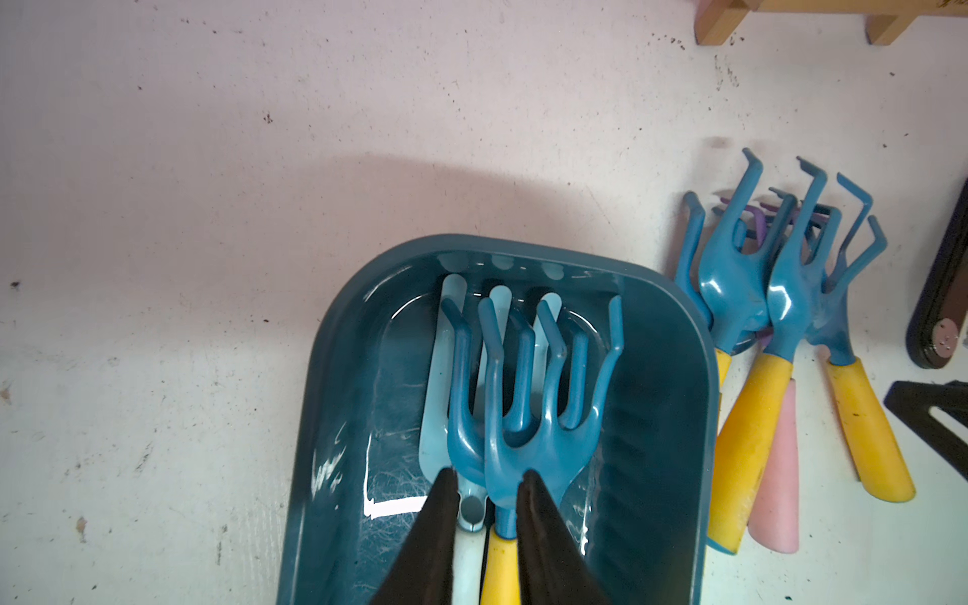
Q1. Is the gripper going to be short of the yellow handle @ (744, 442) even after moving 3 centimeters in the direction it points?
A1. yes

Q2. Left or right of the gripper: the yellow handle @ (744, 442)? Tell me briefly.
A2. Easy: right.

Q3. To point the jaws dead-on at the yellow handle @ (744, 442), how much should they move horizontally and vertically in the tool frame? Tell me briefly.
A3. The gripper should go 14.0 centimeters right and 6.0 centimeters down.

